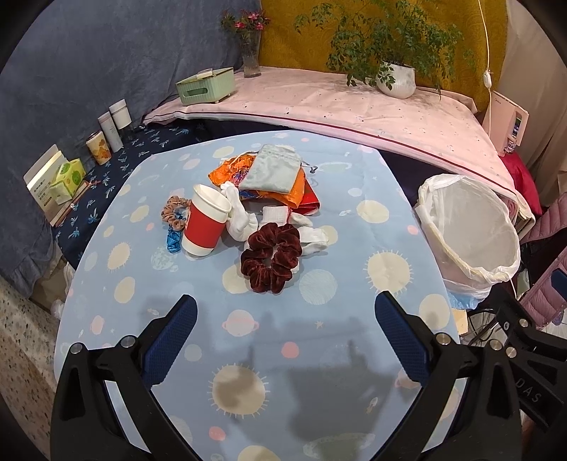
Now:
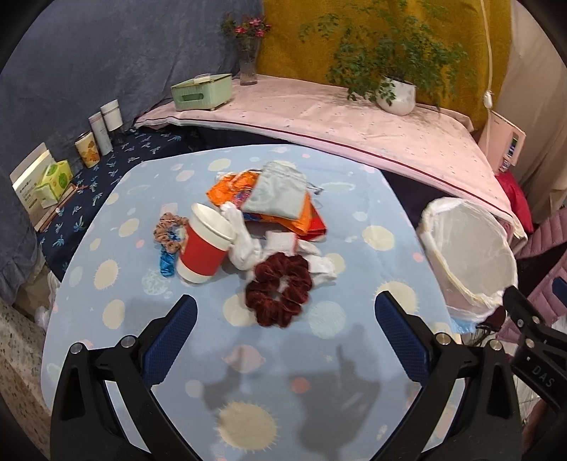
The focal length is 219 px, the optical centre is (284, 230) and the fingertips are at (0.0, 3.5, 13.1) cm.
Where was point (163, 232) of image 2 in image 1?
[169, 212]
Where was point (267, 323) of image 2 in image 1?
[260, 289]
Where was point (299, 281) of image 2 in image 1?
[288, 246]
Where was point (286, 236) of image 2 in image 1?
[280, 210]
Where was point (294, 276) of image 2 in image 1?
[283, 242]
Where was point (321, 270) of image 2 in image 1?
[313, 240]
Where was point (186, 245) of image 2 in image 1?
[189, 220]
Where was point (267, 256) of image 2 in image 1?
[260, 227]
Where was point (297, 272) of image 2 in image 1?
[287, 239]
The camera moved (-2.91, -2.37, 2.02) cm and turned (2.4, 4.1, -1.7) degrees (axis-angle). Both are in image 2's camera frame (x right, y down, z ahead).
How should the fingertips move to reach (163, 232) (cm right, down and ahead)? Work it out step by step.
In image 1: (169, 212)
Lens distortion: too large to triangulate
Depth ≈ 28.4 cm
Right of the camera ≈ -17.7 cm
Down from the camera ≈ 0.3 cm
Offset = (right, down, depth) - fingertips = (-17.7, 0.3, 28.4) - (0.0, 3.5, 13.1) = (-17.7, -3.2, 15.3) cm
Between the fingers? no
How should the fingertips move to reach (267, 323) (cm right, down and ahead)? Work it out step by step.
In image 1: (260, 289)
Lens distortion: small
Corrected for the turn = (260, 289) rotated by (-2.4, -4.1, 1.7) degrees = (242, 299)
Parallax in x = 242 - 267 = -25 px
Pixels from centre = 242 - 284 = -42 px
Depth = (focal length · move right - pixels from centre · move ahead) / parallax = (219 · (-2.91) - (-42) · 2.02) / (-25) = (-637.29 - (-84.84)) / (-25) = -552.45 / (-25) = 22.1 cm
Right of the camera ≈ -1.9 cm
Down from the camera ≈ 10.1 cm
Offset = (right, down, depth) - fingertips = (-1.9, 10.1, 22.1) - (0.0, 3.5, 13.1) = (-1.9, 6.6, 9.0) cm
Between the fingers? no
